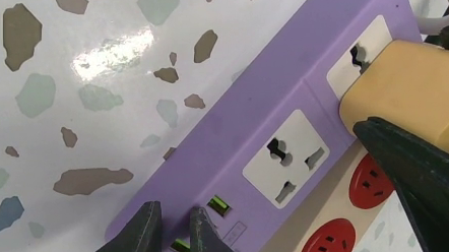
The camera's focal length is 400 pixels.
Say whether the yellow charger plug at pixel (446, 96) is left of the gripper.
No

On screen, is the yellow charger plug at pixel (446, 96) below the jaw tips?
No

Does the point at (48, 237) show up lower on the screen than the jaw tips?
Yes

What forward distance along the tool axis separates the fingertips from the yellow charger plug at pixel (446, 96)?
About 2.0 centimetres

